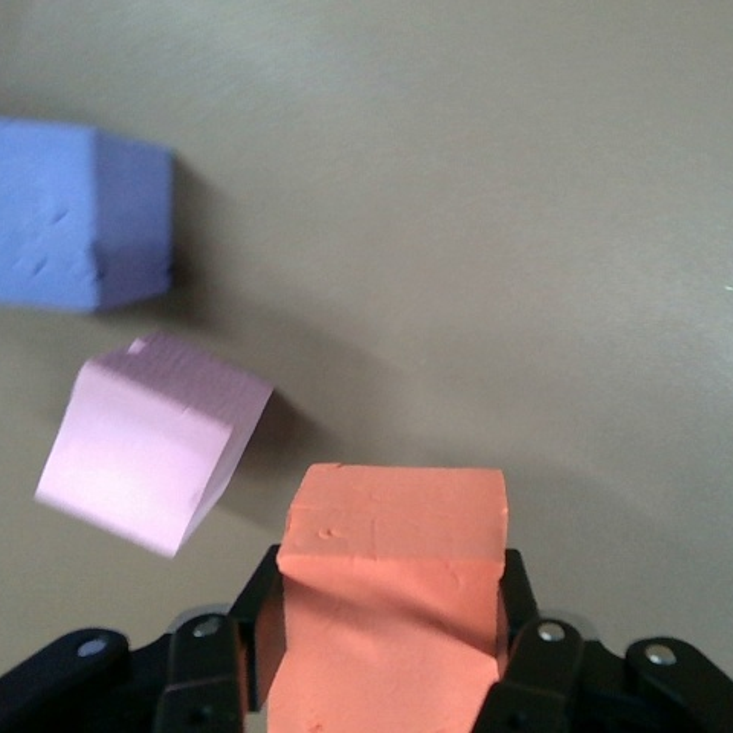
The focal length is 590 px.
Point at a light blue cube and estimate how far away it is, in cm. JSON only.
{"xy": [54, 213], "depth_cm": 20.1}
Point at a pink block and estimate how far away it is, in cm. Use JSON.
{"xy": [159, 420], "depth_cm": 22.1}
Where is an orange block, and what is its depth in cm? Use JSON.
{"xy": [390, 561], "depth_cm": 14.0}
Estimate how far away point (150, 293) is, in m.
0.250
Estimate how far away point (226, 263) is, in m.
0.263
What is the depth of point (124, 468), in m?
0.226
